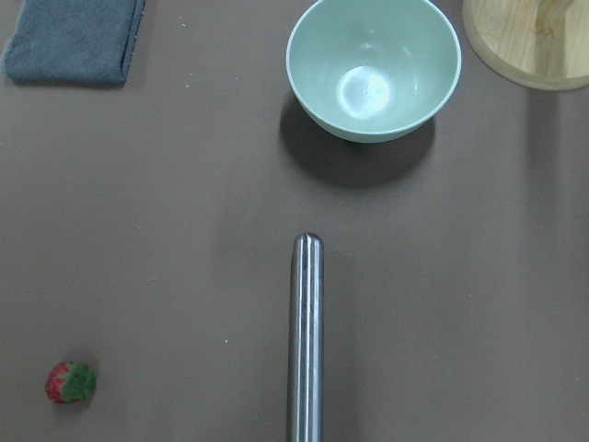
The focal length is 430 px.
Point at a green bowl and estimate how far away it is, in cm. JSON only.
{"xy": [373, 64], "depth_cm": 37.9}
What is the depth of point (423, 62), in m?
0.356
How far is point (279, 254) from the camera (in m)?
0.351
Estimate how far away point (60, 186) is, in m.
0.382
